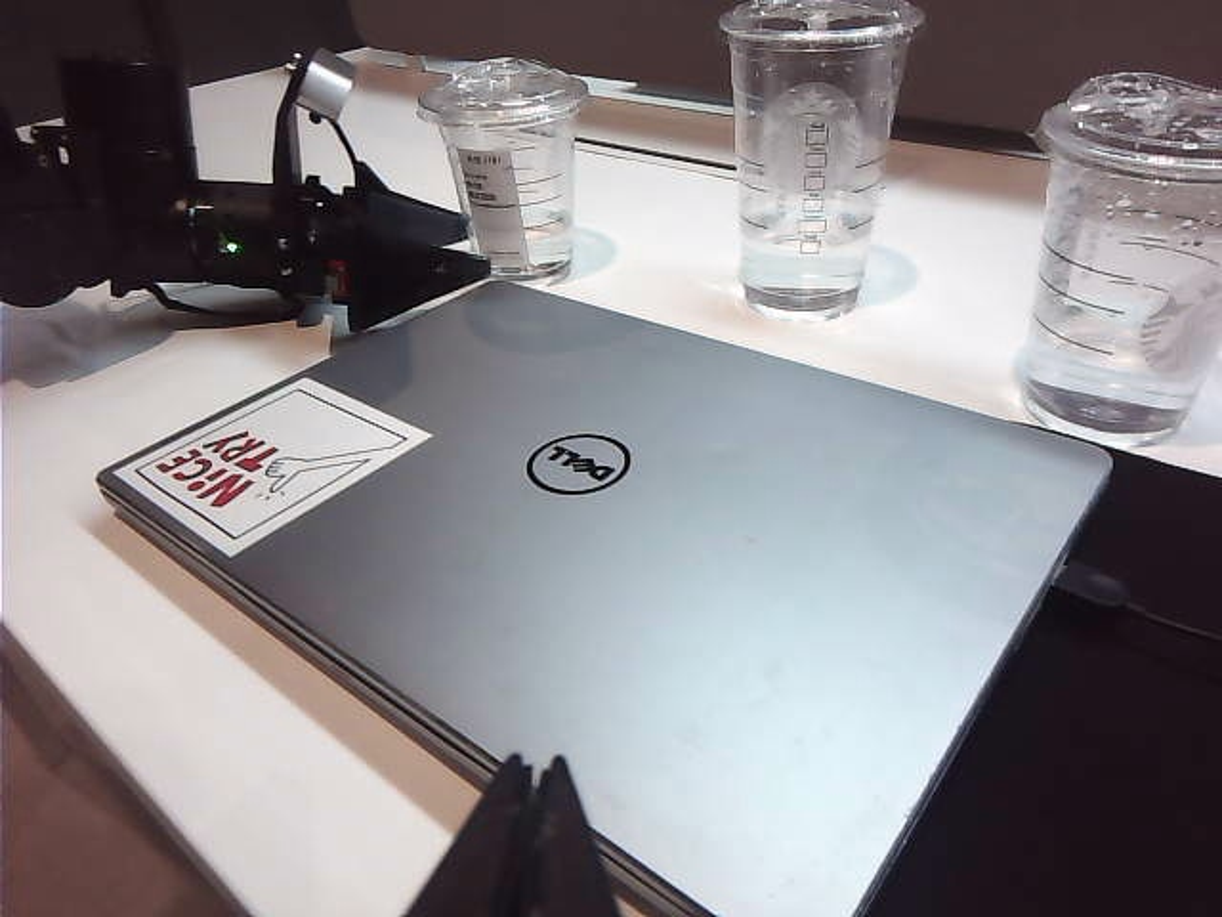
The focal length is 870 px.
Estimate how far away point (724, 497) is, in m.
0.31
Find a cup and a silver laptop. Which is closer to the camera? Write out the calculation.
Cup: pixel (503, 113), depth ≈ 45.5 cm
Silver laptop: pixel (732, 577), depth ≈ 27.5 cm
Depths: 27.5 < 45.5
Answer: silver laptop
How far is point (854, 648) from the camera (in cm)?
24.9
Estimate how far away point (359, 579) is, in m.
0.29
